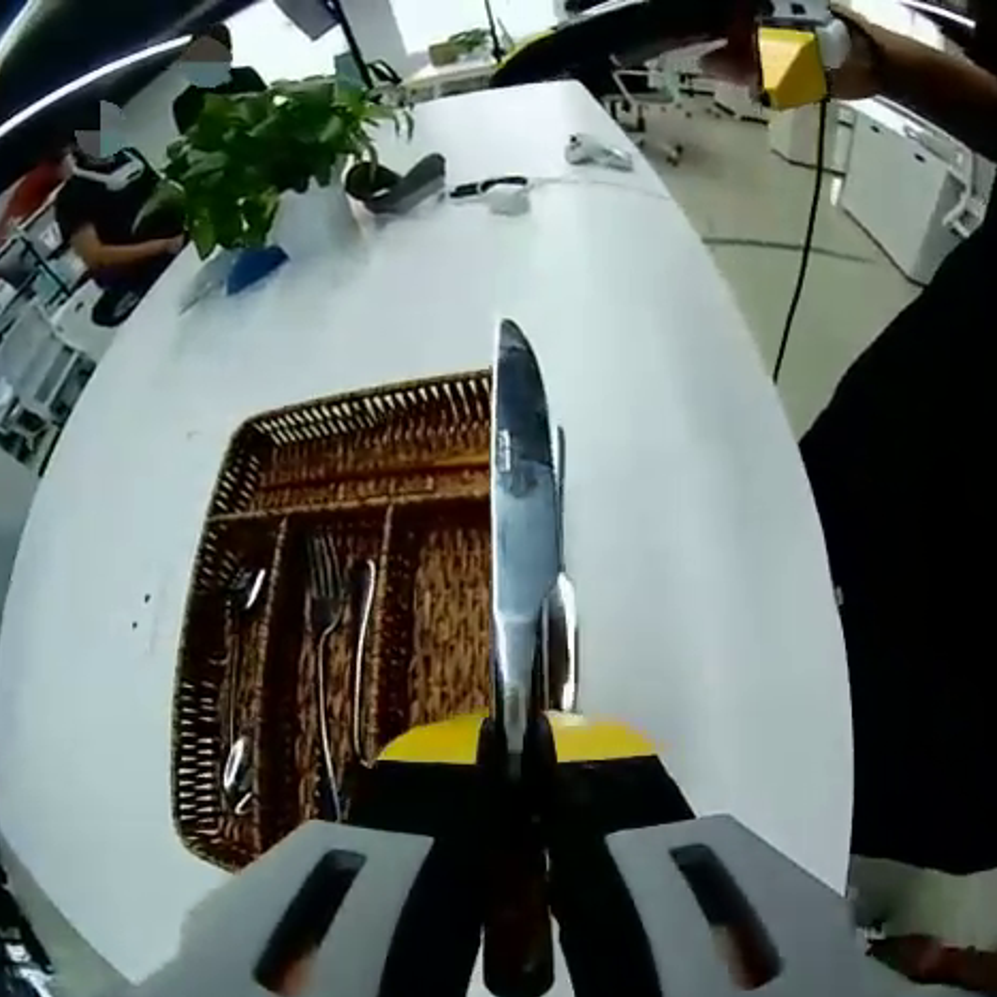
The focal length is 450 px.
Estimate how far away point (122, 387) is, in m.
0.57
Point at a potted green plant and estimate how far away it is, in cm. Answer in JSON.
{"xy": [225, 182], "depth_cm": 37.1}
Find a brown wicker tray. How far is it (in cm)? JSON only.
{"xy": [381, 470], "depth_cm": 34.1}
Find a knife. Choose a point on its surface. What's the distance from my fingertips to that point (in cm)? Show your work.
Where the fingertips would meet: at (488, 699), depth ~ 12.4 cm
Knife: at (524, 449), depth ~ 13.3 cm
Forward = object depth - fingertip depth = 13.3 - 12.4 = 0.9 cm
Right of the fingertips ~ 1.1 cm
Down from the fingertips ~ -7.3 cm
Total distance = sqrt(forward**2 + right**2 + down**2) = sqrt(0.9**2 + 1.1**2 + (-7.3)**2) = 7.4 cm
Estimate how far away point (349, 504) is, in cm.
28.0
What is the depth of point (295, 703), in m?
0.27
